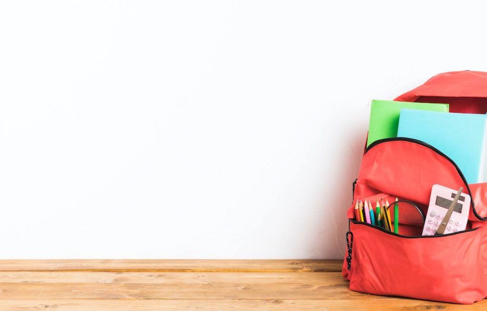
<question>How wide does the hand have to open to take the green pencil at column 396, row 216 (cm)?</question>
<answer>Probably around 0.8 cm.</answer>
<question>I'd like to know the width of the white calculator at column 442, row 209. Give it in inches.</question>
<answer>My estimate is 3.2 in.</answer>
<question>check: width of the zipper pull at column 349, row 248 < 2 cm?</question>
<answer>Yes</answer>
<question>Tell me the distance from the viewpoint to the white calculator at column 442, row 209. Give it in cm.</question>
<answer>Roughly 117.2 cm from the viewpoint.</answer>
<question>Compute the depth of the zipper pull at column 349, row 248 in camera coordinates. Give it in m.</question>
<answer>It's about 1.264 m away.</answer>
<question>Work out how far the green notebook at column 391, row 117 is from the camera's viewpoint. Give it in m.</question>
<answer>Looks like 1.262 m.</answer>
